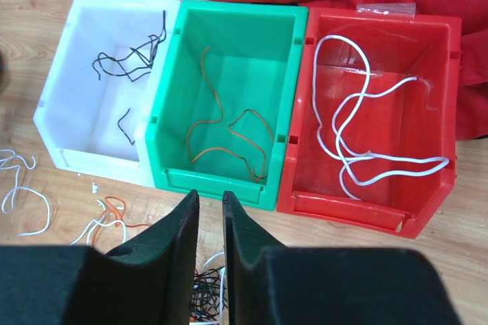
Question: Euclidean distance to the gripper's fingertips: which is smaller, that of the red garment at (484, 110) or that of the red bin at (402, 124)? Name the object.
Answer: the red bin

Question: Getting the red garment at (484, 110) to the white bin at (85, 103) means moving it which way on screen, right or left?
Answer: left

